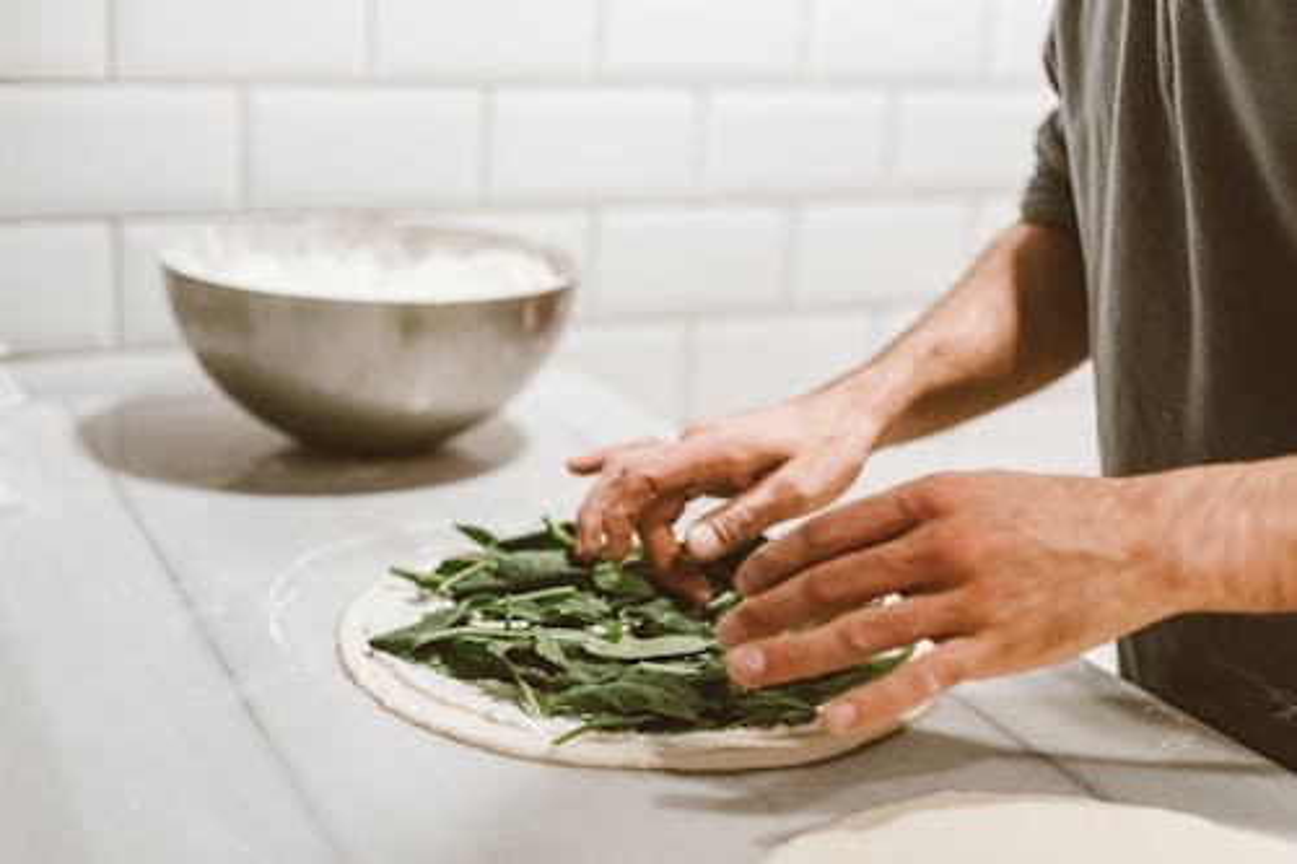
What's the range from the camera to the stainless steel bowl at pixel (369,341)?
1.69 m.
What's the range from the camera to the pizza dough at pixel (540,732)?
1.37 m.
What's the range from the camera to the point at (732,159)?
2.17 m.
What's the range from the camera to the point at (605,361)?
2.17 m.
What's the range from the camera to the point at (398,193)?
2.03 m.
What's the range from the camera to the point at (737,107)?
2.16 m.
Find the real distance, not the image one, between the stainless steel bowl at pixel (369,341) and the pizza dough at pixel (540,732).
0.41 m.
